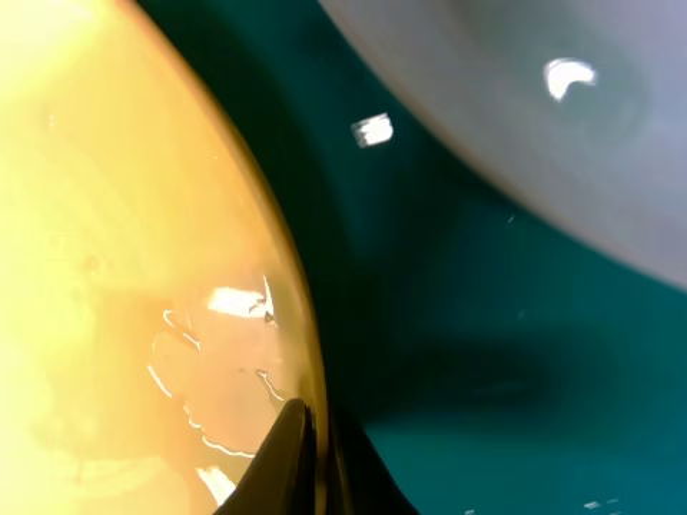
### Give the depth of the point at column 181, row 428 relative to the camera. Give it in inches. Round it. Just the number.
4

### What is the depth value of the point at column 491, row 409? Give it in inches. Round it. Just the number.
4

### I'd like the distance from the camera to the point at column 185, row 106. Give it in inches. Round it. Just the number.
3

### What distance separates the point at column 447, row 329 from the camera? Give it in inches. Round it. Just the number.
3

### Please give distance of the point at column 491, row 409 from the point at column 185, row 106. Give it in inches. Round it. Just the number.
3

